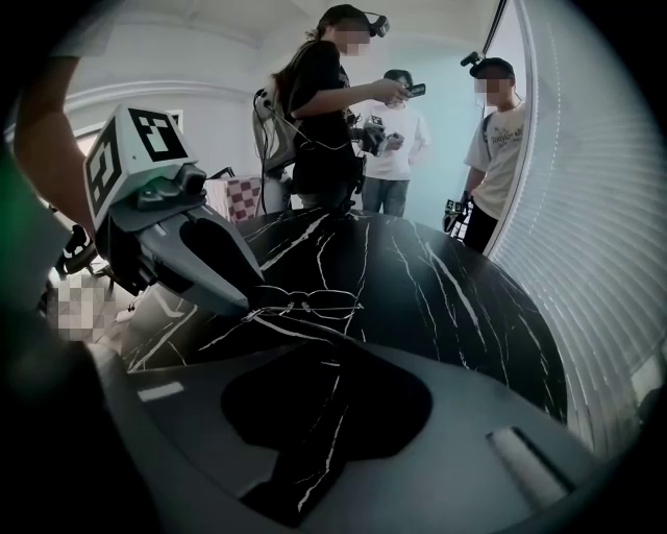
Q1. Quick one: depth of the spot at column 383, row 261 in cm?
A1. About 29.5 centimetres

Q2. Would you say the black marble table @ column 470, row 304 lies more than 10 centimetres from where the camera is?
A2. Yes

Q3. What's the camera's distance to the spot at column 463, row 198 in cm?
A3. About 71.5 centimetres

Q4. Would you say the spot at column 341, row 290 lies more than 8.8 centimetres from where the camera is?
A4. Yes

